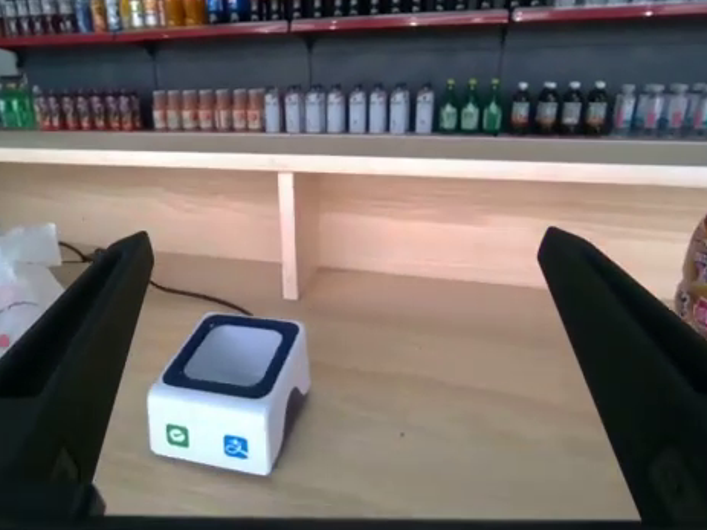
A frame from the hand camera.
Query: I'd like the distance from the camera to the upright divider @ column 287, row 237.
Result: Around 0.478 meters.
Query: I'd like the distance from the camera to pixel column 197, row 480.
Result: Around 0.294 meters.
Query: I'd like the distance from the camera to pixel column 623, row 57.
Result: Around 1.749 meters.
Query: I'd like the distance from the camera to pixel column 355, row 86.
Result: Around 2.021 meters.
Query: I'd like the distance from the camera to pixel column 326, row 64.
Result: Around 2.019 meters.
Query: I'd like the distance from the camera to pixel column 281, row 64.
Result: Around 2.051 meters.
